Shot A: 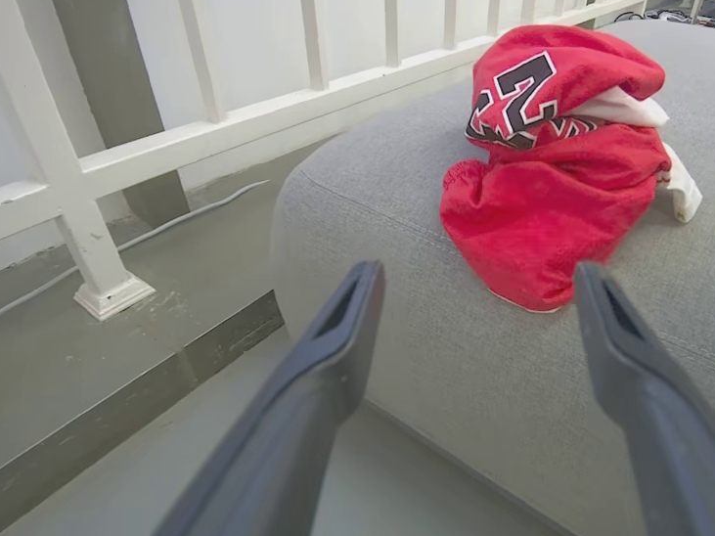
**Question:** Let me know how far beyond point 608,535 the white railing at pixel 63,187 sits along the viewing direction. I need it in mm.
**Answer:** 242 millimetres

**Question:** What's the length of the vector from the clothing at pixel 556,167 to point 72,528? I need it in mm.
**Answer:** 582 millimetres

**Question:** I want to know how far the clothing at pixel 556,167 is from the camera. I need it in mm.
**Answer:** 302 millimetres

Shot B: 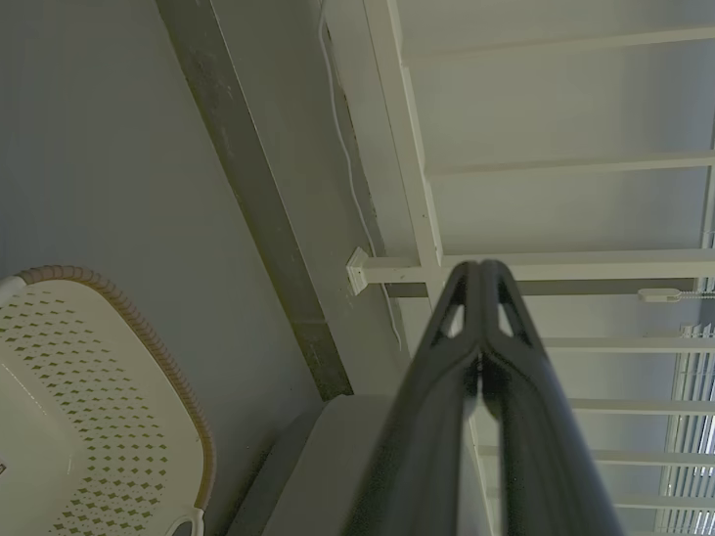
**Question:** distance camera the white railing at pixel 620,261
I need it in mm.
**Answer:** 767 millimetres

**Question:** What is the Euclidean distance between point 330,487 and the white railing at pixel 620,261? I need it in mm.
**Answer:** 590 millimetres

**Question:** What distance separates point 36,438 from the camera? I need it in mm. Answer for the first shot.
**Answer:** 545 millimetres

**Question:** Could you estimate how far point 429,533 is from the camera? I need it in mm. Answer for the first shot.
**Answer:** 496 millimetres

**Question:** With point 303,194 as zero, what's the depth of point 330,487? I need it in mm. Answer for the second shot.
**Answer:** -145 millimetres

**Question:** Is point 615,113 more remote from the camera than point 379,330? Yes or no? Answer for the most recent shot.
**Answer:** no

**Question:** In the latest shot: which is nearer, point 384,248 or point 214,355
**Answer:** point 214,355

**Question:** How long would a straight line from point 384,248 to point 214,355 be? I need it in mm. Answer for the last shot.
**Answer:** 537 millimetres

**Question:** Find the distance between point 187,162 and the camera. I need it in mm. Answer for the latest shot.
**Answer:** 681 millimetres

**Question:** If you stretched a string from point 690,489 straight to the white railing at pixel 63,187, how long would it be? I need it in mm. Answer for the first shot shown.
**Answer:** 659 millimetres

